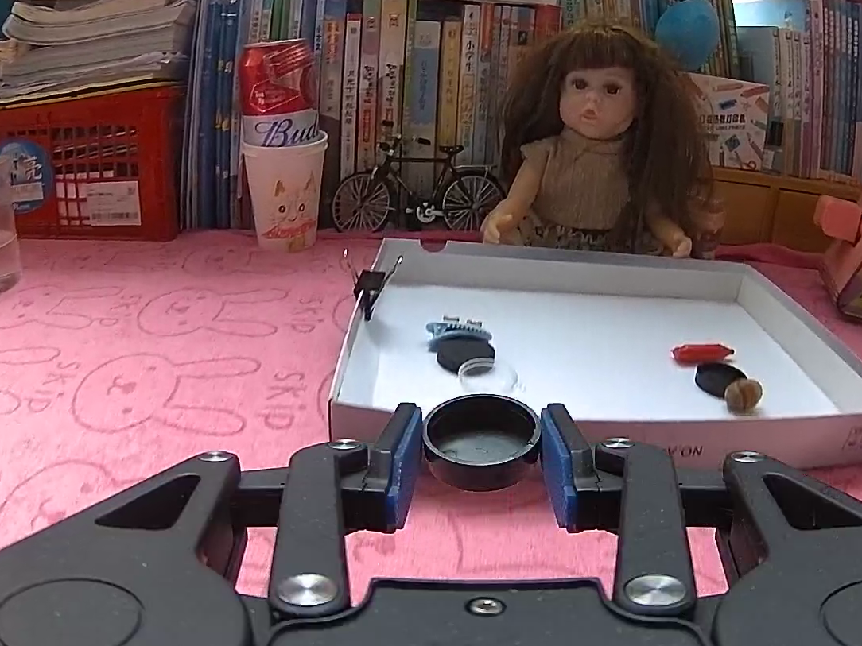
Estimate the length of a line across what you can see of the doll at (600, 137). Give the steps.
Physical size ≈ 17.8 cm
Endpoints: (503, 130), (703, 145)
Size in pixels = sqrt((703 - 503)^2 + (145 - 130)^2) = 201 px
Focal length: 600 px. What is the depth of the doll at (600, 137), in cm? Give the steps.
Distance = focal length * physical size / size in pixels = 600 * 17.8 / 201 = 53.1 cm
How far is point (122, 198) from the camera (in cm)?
48.7
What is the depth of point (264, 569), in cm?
18.6
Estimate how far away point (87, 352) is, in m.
0.302
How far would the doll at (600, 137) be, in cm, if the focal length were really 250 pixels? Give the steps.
Distance = focal length * physical size / size in pixels = 250 * 17.8 / 201 = 22.1 cm
